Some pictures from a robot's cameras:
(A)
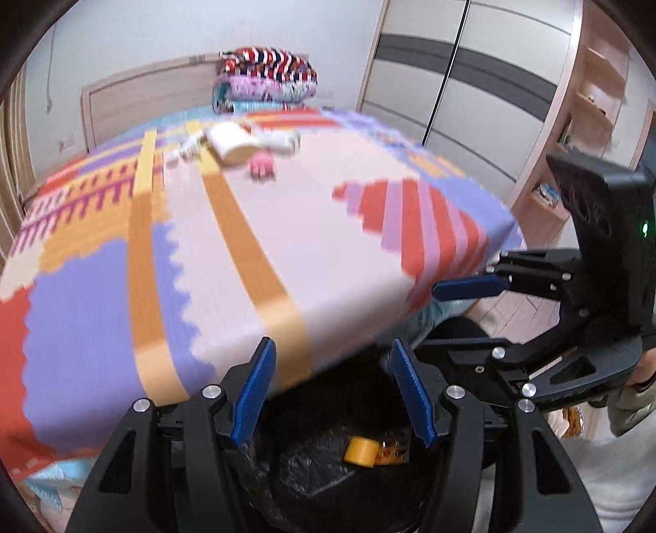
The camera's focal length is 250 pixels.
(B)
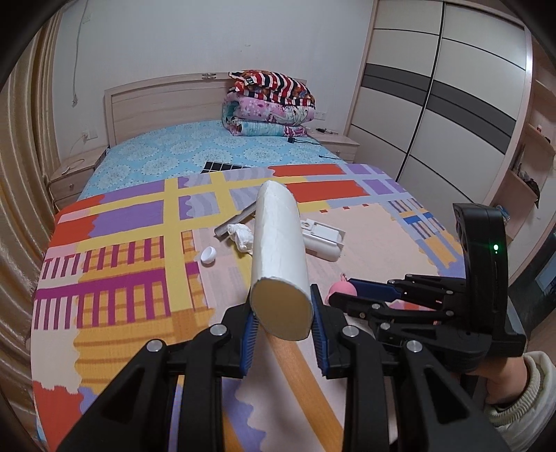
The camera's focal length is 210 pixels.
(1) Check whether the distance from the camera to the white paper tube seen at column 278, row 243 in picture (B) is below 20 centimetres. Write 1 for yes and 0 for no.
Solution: 1
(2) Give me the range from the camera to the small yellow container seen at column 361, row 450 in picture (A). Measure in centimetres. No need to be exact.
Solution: 29 centimetres
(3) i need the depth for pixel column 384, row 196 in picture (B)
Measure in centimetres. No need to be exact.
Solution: 44 centimetres
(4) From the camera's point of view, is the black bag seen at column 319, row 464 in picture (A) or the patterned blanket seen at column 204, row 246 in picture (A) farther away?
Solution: the black bag
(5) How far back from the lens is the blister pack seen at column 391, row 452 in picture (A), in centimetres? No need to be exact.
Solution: 29 centimetres
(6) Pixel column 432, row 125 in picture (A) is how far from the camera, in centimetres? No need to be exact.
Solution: 165 centimetres
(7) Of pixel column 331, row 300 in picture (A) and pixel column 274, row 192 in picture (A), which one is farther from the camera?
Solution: pixel column 274, row 192 in picture (A)
